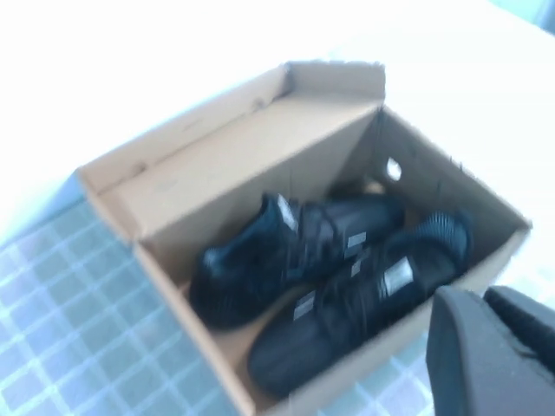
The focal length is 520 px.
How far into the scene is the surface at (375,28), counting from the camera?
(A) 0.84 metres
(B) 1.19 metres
A
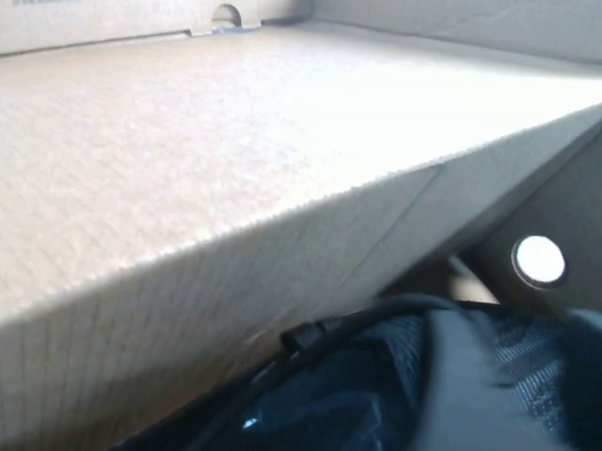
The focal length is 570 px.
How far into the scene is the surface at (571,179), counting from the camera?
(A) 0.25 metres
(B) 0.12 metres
A
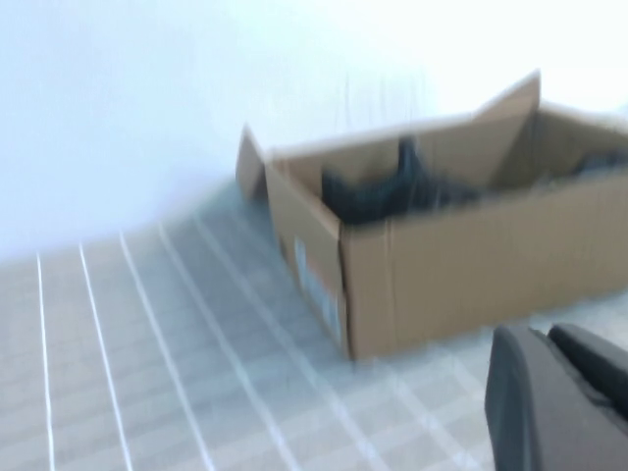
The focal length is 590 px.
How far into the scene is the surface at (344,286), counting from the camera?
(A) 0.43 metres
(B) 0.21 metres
A
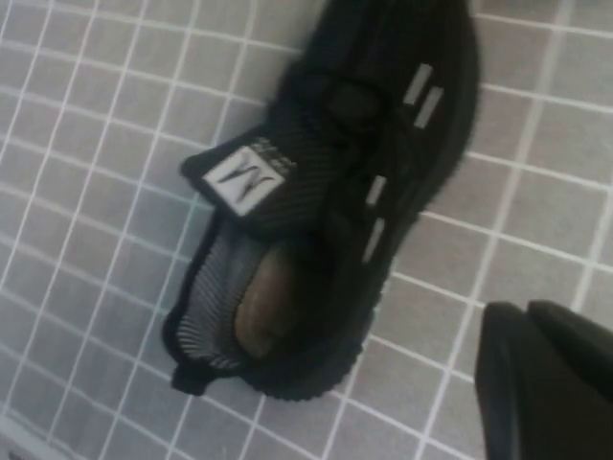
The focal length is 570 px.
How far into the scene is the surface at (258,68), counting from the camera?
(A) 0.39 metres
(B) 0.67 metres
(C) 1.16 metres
A
